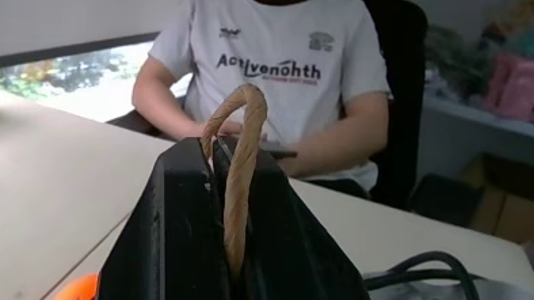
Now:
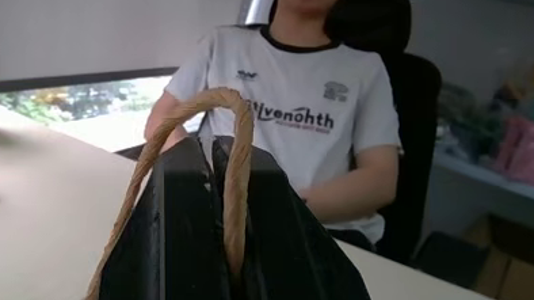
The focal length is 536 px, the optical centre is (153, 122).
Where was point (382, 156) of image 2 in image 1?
[372, 103]
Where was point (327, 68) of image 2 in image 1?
[311, 19]
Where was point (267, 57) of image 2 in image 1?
[250, 13]
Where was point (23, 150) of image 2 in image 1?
[6, 125]
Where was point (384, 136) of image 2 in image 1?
[372, 83]
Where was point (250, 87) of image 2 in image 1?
[234, 44]
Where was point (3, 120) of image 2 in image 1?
out of view
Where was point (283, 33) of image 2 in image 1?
out of view
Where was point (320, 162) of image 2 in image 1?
[309, 114]
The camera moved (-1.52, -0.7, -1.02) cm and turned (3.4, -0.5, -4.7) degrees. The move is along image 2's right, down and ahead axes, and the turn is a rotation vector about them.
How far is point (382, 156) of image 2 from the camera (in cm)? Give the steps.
Same point in image 1: (372, 103)
Lens distortion: small
Without the rotation = (372, 103) rotated by (-3.4, 0.5, 4.7) degrees = (377, 153)
Disparity in x = 377 - 382 = -5 px, too small to triangulate
Depth by eye ~ 101.6 cm
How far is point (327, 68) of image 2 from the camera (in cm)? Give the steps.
Same point in image 1: (311, 19)
Lens distortion: small
Without the rotation = (311, 19) rotated by (-3.4, 0.5, 4.7) degrees = (321, 65)
Disparity in x = 321 - 327 = -6 px, too small to triangulate
Depth by eye ~ 108.2 cm
